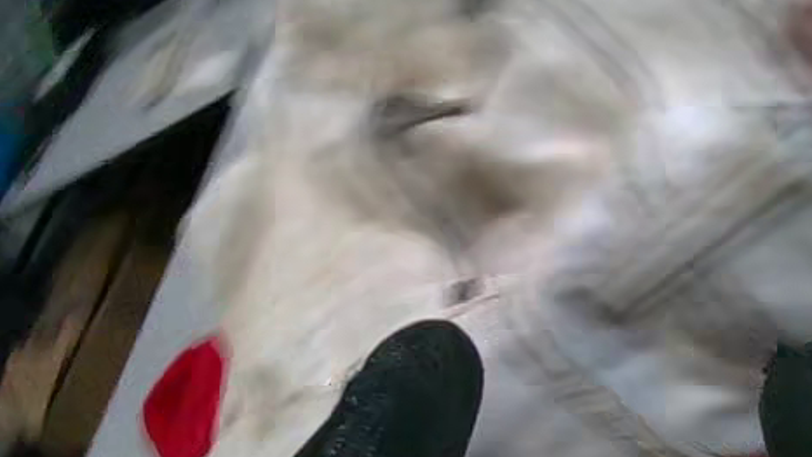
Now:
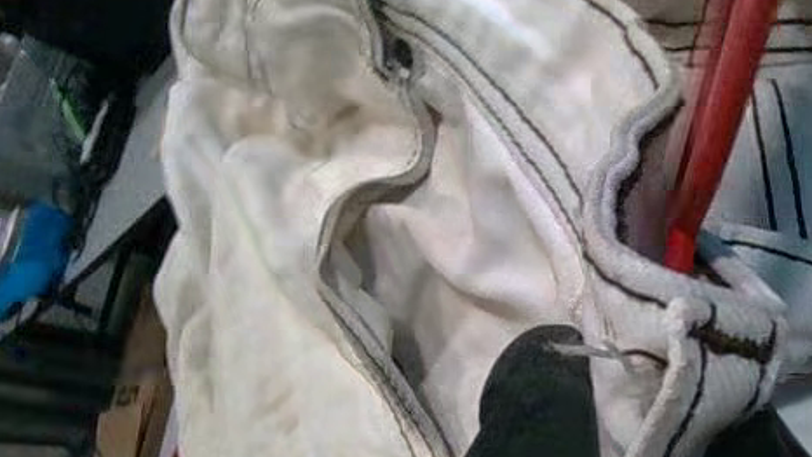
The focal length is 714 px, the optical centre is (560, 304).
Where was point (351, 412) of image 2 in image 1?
hidden
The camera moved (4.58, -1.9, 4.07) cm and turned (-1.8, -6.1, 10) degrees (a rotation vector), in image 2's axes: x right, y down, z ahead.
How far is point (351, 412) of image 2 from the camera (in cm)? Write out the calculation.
In image 1: hidden, so can't triangulate
Depth ≈ 16.3 cm
